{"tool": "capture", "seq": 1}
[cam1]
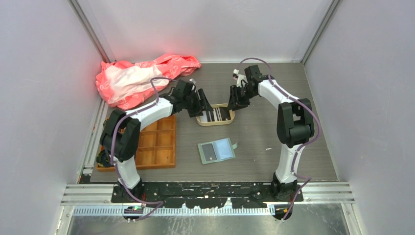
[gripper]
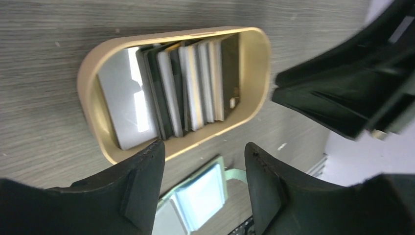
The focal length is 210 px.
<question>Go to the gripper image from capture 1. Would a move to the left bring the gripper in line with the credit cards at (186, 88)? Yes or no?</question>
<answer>yes</answer>
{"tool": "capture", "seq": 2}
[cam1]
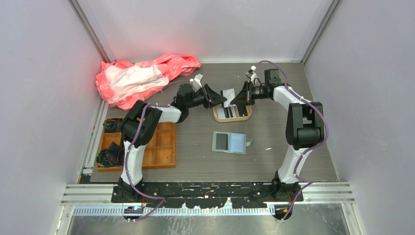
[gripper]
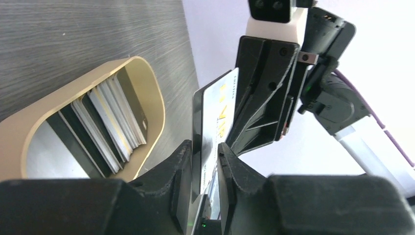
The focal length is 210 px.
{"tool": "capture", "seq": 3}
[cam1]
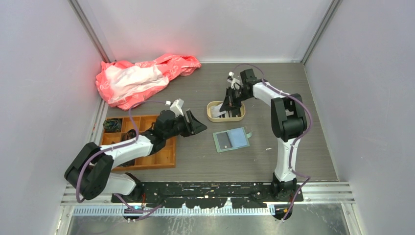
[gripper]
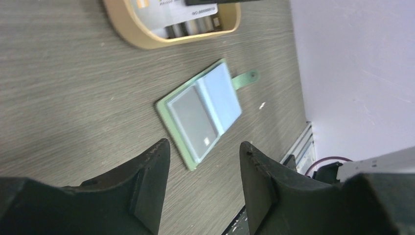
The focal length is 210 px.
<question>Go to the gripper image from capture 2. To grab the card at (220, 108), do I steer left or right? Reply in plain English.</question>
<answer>Right for the card at (220, 108).</answer>
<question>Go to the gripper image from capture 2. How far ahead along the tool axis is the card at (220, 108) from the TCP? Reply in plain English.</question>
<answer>0.7in ahead.</answer>
